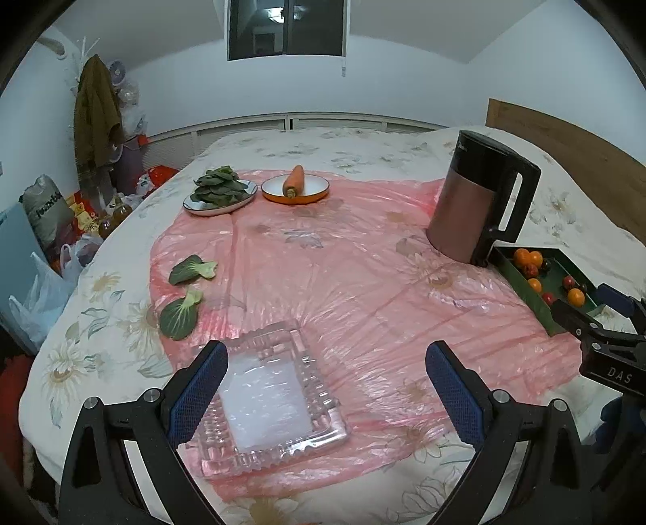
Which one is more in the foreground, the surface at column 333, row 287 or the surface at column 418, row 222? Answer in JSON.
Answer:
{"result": "surface at column 333, row 287"}
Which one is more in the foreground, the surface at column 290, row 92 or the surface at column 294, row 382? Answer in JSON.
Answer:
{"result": "surface at column 294, row 382"}
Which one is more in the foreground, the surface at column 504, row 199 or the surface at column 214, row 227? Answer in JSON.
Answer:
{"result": "surface at column 504, row 199"}
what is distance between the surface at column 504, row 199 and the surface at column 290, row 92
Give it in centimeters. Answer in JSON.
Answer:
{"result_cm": 186.6}
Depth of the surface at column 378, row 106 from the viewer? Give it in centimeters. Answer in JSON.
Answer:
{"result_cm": 168.9}
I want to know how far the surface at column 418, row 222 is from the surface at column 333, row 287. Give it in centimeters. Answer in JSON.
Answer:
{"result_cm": 29.0}
